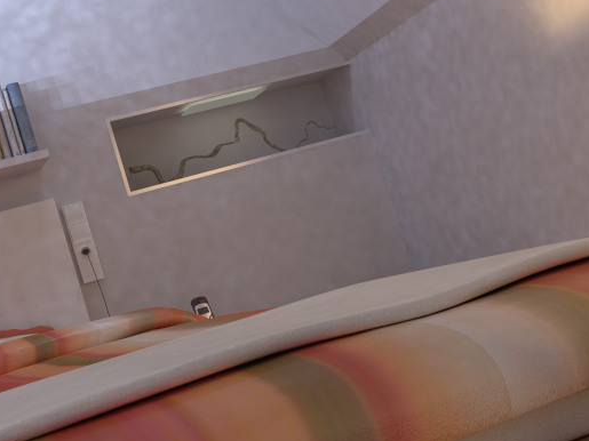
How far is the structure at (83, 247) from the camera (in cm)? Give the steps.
Edge pixels: (71, 204), (94, 281)
Actual span ≈ 29.0 cm
Span in the image = √((94 − 71)² + (281 − 204)²) = 80 px
Focal length ≈ 1010 px
Depth = focal length × actual span ÷ span in the image = 1010 × 29.0 ÷ 80 = 366.1 cm
